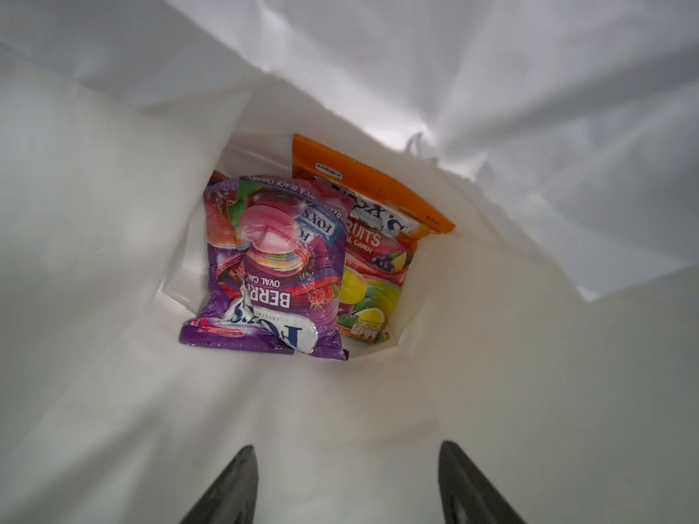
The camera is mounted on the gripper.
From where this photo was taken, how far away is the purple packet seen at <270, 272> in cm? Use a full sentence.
From the lens, the purple packet seen at <270, 272> is about 20.1 centimetres away.

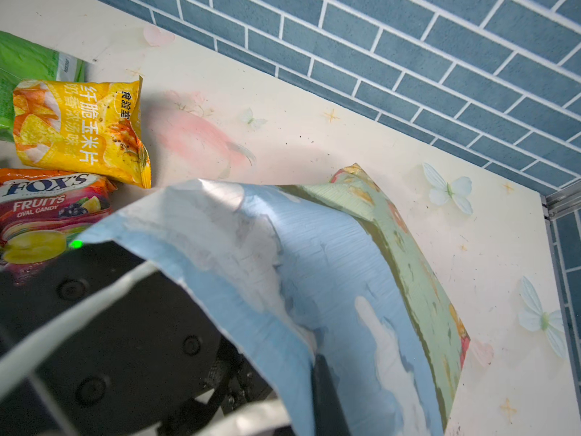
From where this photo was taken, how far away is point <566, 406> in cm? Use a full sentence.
From the lens, point <566, 406> is about 30.4 centimetres away.

